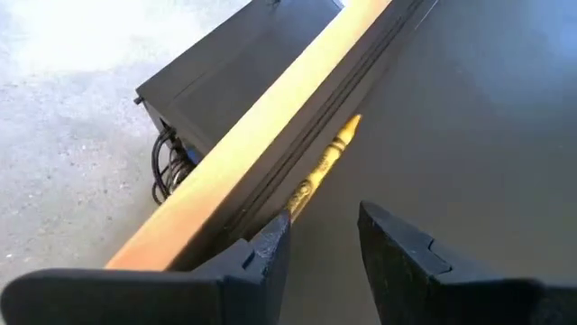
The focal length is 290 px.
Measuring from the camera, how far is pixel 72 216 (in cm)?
45.7

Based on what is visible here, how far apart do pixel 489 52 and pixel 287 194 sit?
16.5 centimetres

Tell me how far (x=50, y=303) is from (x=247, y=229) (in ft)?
0.257

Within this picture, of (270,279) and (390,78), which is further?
(390,78)

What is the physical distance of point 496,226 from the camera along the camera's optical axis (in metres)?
0.158

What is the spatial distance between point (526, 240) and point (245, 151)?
0.164 m

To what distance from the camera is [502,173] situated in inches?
6.55

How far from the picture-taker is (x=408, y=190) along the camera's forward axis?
0.148m

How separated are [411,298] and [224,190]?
0.226 feet

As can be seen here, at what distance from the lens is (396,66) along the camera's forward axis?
16.0 centimetres

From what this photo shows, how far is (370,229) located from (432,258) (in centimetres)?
2.5

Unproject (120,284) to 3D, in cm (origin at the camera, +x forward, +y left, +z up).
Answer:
(3.4, 2.0, -1.4)

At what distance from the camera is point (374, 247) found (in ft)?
0.277

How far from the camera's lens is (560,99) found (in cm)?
19.1

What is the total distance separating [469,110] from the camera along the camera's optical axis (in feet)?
0.554

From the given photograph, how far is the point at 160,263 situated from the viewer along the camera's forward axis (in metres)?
0.098

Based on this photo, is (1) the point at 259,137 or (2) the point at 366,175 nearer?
(1) the point at 259,137

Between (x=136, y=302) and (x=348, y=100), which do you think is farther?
(x=348, y=100)

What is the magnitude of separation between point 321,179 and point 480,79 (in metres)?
0.125

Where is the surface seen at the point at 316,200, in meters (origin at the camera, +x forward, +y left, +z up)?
(0.134, -0.012, -0.016)

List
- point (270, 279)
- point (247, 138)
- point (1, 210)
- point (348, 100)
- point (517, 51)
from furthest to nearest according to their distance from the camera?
point (1, 210), point (517, 51), point (348, 100), point (247, 138), point (270, 279)

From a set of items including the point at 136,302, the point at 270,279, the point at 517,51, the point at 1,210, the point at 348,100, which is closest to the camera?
the point at 136,302

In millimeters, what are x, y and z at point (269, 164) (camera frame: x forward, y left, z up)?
(117, 9, 0)
